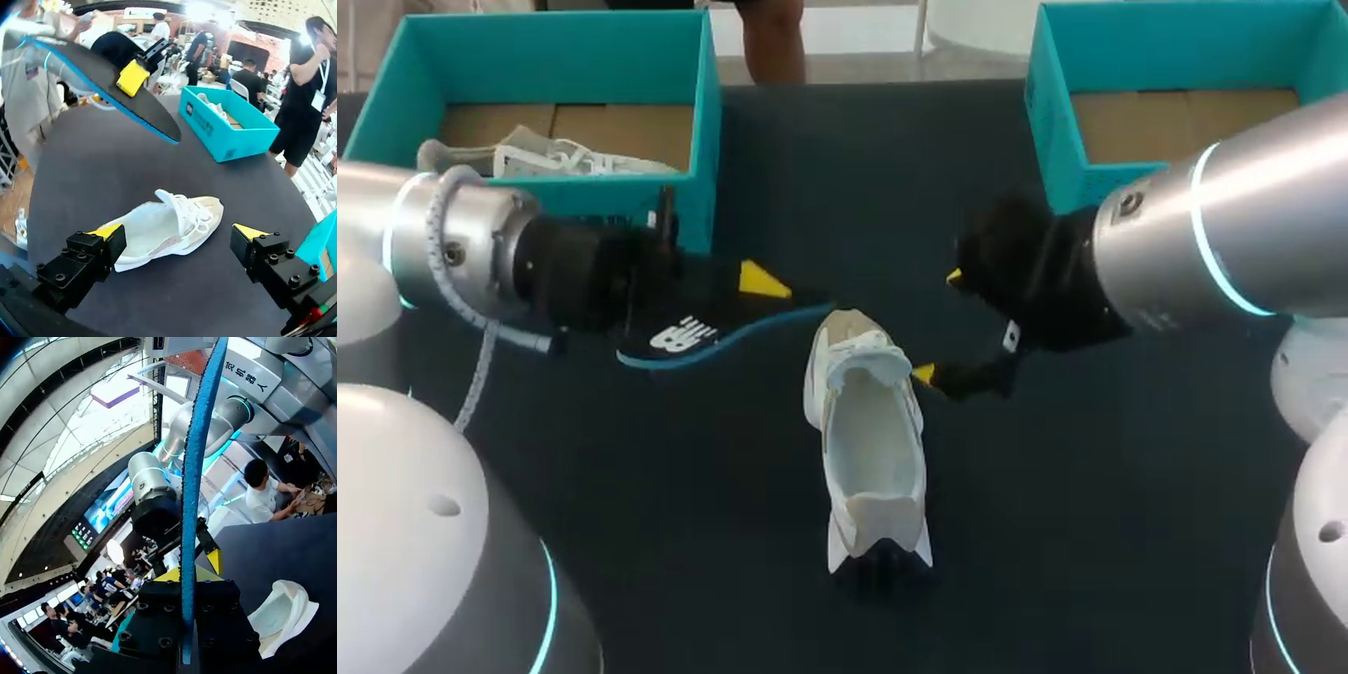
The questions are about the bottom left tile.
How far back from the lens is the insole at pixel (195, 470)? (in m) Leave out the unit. 0.059
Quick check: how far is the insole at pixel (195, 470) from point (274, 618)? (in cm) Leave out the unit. 30.5
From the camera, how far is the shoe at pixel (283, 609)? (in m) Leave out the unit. 0.155
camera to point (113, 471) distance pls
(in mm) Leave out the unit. 6374
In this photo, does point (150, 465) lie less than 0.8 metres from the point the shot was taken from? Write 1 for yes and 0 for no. 1
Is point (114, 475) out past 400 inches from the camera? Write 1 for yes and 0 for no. 0
